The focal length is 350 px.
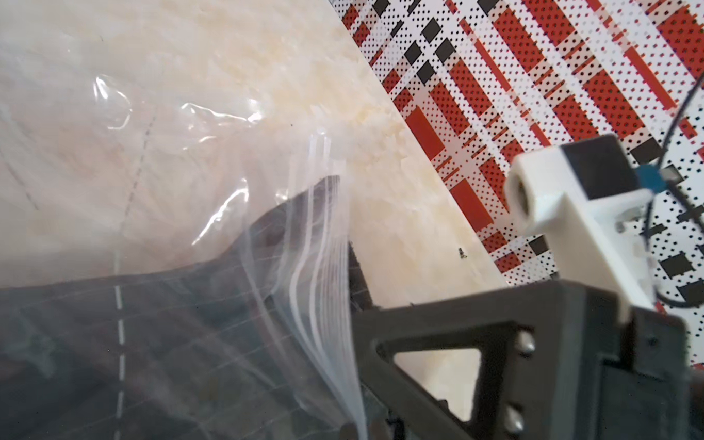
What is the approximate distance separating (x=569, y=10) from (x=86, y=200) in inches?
17.40

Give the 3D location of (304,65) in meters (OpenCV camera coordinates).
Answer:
(-0.044, -0.136, 0.340)

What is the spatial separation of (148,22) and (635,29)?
0.418 metres

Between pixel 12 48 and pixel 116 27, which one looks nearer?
pixel 12 48

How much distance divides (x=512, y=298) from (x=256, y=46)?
0.960 ft

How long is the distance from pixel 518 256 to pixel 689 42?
24.9cm

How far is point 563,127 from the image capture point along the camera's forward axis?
0.386 meters

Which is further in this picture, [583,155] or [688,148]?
[688,148]

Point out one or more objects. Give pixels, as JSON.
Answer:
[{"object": "shirt", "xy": [22, 394]}]

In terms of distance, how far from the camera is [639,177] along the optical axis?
0.142 metres

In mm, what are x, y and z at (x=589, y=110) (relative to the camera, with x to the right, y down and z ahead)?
(251, -108, 368)

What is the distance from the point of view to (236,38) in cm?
29.9

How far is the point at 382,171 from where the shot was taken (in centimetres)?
33.3

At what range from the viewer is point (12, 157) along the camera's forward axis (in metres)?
0.160

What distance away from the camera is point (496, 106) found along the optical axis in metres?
0.424

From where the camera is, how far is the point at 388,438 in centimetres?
8.2

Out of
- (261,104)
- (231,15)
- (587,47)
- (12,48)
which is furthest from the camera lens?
(587,47)

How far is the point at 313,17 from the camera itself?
398mm
